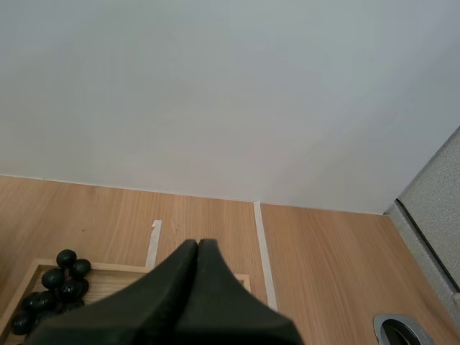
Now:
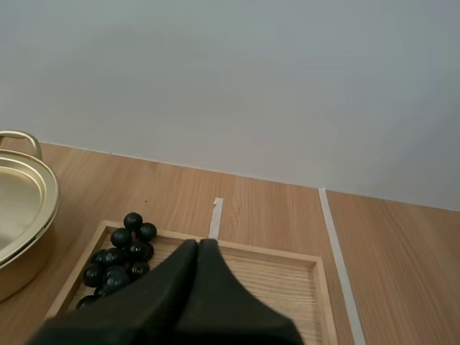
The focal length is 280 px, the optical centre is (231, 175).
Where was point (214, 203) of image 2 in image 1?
[152, 226]
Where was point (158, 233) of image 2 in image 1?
[93, 267]
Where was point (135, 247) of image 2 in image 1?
[67, 287]
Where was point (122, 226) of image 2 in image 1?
[55, 264]
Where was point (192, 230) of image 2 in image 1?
[129, 258]
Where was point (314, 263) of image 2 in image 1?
[242, 281]
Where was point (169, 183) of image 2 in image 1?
[108, 208]
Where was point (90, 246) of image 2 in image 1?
[21, 289]
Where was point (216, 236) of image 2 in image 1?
[154, 262]
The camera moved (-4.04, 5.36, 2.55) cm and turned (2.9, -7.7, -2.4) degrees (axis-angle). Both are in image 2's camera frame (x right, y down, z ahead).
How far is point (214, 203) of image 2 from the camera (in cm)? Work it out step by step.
Match in image 1: (152, 226)
Lens distortion: small
Corrected for the turn = (152, 226) rotated by (-2.9, 7.7, 2.4) degrees = (188, 237)
Disparity in y = 237 - 203 = 34 px
Pixels from centre = 237 - 175 = 62 px
Depth = (focal length * move down - pixels from centre * move ahead) / disparity = (280 * 5.36 - 62 * 2.55) / 34 = (1500.8 - 158.1) / 34 = 1342.7 / 34 = 39.5 cm
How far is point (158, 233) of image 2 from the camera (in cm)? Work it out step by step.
Match in image 1: (93, 267)
Lens distortion: small
Corrected for the turn = (93, 267) rotated by (-2.9, 7.7, 2.4) degrees = (131, 272)
Disparity in y = 272 - 233 = 39 px
Pixels from centre = 272 - 175 = 97 px
Depth = (focal length * move down - pixels from centre * move ahead) / disparity = (280 * 5.36 - 97 * 2.55) / 39 = (1500.8 - 247.35) / 39 = 1253.45 / 39 = 32.1 cm
